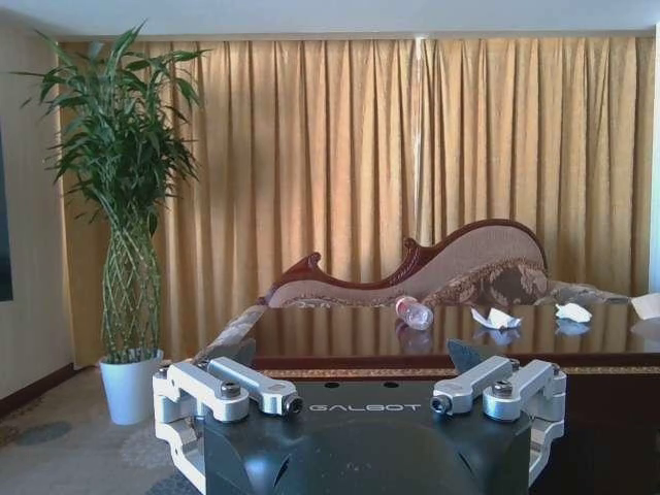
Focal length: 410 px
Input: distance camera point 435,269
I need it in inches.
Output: 93.1 in from the camera.
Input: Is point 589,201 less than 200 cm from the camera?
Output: nope
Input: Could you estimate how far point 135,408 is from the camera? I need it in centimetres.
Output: That's 219.6 cm.
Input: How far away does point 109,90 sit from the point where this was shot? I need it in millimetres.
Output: The camera is 2157 mm from point 109,90.
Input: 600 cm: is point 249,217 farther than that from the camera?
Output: nope
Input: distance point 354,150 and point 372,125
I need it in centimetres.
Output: About 21.6 cm.
